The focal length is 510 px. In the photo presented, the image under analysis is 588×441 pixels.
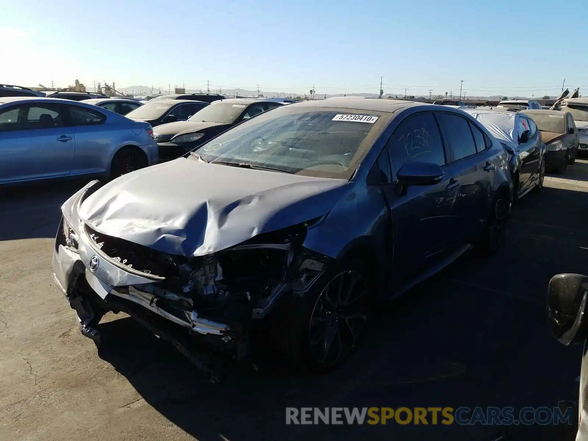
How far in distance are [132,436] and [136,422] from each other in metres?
0.11

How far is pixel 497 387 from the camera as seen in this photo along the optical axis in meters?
3.32

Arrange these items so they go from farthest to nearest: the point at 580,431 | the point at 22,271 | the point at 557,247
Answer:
the point at 557,247
the point at 22,271
the point at 580,431

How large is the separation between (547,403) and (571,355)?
743 millimetres

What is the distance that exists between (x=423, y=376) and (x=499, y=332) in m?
1.03

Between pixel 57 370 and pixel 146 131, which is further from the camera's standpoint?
pixel 146 131

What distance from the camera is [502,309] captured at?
4.50 meters

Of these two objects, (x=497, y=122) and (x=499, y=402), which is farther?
(x=497, y=122)

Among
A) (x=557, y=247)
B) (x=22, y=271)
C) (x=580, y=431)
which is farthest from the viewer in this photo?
(x=557, y=247)

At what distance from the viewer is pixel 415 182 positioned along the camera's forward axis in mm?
3650

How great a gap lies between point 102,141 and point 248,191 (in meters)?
6.30

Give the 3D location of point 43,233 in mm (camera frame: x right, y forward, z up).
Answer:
(-3055, 6266, -159)

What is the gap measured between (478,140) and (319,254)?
318 cm

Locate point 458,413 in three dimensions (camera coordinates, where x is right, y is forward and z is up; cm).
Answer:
(98, 306, -115)

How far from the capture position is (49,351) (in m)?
3.57

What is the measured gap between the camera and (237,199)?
121 inches

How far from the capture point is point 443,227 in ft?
14.6

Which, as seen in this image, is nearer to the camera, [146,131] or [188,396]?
[188,396]

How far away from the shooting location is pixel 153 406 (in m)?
3.01

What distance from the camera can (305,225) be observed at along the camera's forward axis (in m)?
3.06

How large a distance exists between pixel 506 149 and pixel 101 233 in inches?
252

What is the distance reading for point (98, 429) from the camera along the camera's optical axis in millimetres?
2811

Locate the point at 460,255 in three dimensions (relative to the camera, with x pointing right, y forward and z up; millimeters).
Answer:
(1641, 5066, -342)
